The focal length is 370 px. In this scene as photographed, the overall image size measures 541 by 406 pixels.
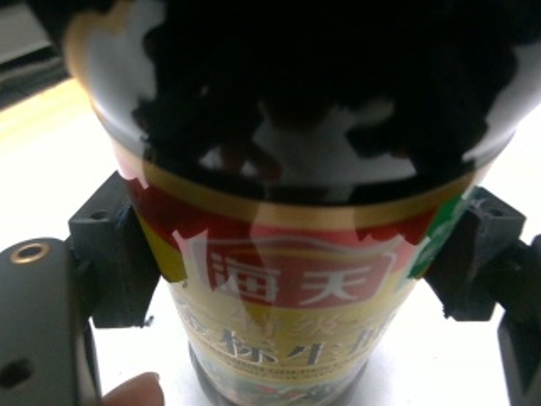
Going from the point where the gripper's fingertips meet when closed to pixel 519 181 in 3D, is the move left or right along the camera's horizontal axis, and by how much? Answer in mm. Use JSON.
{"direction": "right", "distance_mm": 144}

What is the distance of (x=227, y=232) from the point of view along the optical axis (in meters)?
0.042

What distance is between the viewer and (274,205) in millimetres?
38

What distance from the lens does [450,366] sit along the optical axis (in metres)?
0.150

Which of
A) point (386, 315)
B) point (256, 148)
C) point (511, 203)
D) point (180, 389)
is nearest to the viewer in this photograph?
point (256, 148)

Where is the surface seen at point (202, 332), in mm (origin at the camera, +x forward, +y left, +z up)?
(68, 13, -24)

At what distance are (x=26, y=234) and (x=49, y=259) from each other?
16.1 centimetres

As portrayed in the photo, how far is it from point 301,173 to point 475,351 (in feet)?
0.520

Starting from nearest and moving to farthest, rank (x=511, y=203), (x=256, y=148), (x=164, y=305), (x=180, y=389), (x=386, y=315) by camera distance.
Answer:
(x=256, y=148) < (x=386, y=315) < (x=180, y=389) < (x=164, y=305) < (x=511, y=203)

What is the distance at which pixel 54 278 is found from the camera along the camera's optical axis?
5.9cm

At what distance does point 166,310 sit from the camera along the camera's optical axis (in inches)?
6.49

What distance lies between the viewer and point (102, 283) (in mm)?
69

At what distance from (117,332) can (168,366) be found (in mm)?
29

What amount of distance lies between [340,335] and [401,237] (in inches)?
1.00

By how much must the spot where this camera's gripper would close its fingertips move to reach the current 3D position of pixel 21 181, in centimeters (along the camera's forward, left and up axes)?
(10.9, 16.2, 1.9)

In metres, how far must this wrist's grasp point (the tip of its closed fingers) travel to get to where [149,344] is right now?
0.091

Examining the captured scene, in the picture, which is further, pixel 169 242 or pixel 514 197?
pixel 514 197

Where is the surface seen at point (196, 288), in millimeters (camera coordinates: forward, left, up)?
(51, 10, -12)

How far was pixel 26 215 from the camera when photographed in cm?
20.2

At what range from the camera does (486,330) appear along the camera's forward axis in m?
0.160

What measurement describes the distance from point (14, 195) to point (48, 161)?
3.1 cm

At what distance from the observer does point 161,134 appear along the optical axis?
3.7cm

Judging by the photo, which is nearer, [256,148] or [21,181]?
[256,148]

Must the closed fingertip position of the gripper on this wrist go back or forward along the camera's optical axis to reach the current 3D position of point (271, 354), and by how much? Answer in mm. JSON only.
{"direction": "back", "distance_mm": 47}

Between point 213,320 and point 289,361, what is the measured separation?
0.062 ft

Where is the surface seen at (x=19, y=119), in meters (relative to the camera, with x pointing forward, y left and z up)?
(0.270, 0.190, 0.063)
